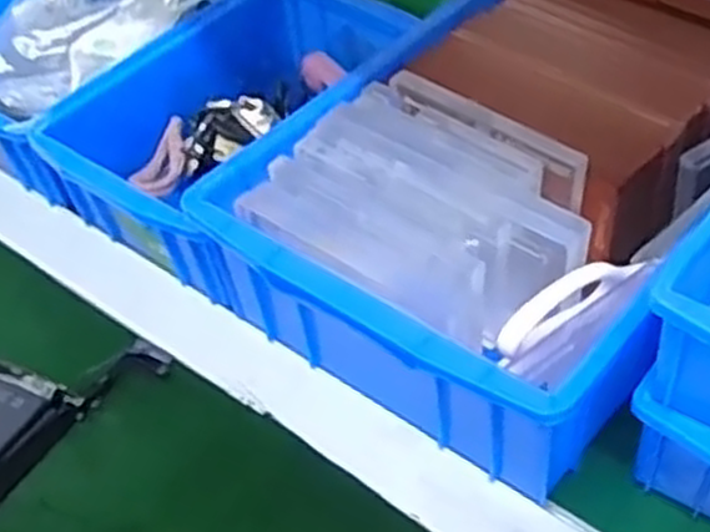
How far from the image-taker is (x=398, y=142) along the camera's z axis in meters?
0.445

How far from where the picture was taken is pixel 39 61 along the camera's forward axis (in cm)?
60.5

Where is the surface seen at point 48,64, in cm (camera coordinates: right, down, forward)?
(-18.6, -11.9, 60.3)

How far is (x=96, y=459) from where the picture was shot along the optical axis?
0.426 metres

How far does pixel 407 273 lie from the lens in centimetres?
39.6

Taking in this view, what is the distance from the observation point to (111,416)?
1.445 ft

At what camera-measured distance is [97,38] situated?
60.7 centimetres

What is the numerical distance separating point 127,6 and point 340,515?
370mm

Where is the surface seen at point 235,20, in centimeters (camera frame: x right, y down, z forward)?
(-6.9, -14.3, 58.2)

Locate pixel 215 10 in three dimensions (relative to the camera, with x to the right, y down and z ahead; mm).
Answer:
(-79, -145, 572)

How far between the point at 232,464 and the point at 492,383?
0.143m

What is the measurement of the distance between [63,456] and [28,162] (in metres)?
0.191

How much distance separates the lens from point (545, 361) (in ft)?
1.179

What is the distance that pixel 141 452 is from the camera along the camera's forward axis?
1.394ft

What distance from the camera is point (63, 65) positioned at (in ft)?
1.984

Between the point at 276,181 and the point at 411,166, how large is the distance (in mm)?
65
